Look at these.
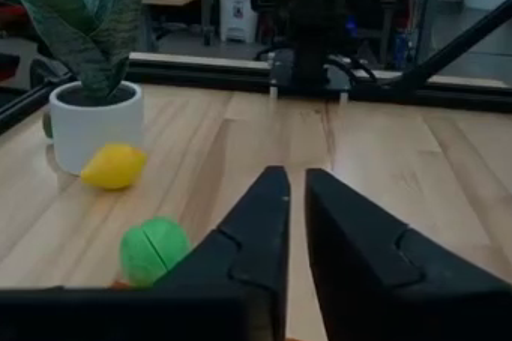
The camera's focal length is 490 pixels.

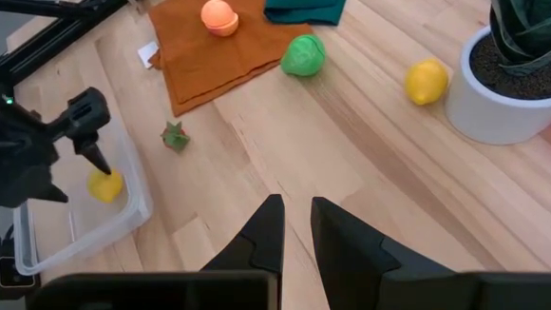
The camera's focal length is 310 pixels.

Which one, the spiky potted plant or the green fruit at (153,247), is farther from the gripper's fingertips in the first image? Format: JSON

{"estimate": "spiky potted plant"}

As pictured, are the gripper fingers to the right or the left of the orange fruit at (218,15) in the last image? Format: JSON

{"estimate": "right"}

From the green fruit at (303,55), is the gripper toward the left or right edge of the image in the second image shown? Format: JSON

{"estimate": "left"}

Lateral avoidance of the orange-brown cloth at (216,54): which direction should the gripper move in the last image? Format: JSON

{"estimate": "right"}

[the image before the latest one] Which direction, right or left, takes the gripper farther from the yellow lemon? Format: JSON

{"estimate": "right"}

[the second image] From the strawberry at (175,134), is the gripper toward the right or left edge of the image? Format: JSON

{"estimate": "right"}

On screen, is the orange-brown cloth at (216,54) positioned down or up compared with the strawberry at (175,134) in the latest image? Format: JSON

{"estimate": "up"}

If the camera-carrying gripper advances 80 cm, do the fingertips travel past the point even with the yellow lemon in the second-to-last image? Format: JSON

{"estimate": true}

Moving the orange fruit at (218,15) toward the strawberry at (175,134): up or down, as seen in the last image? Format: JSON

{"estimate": "down"}

